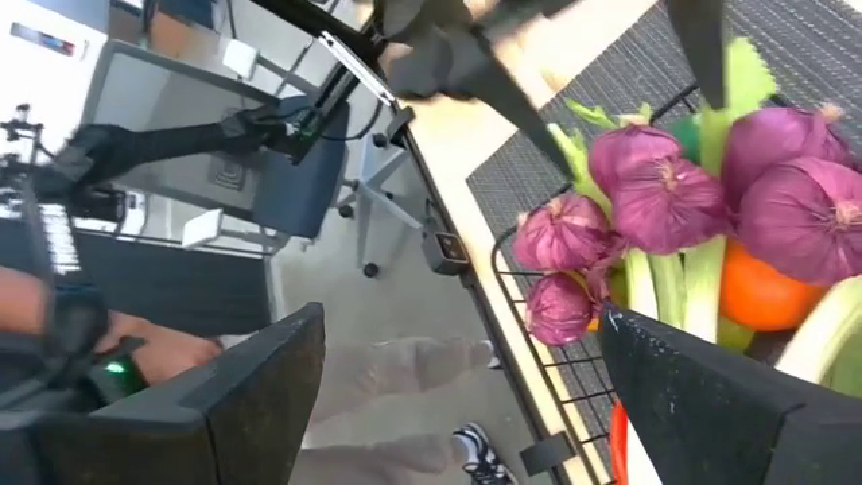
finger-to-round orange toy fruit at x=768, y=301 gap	21.5 cm
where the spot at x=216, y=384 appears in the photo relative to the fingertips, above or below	below
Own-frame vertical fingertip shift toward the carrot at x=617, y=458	down
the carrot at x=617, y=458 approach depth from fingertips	12.9 cm
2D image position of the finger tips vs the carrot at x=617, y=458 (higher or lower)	higher
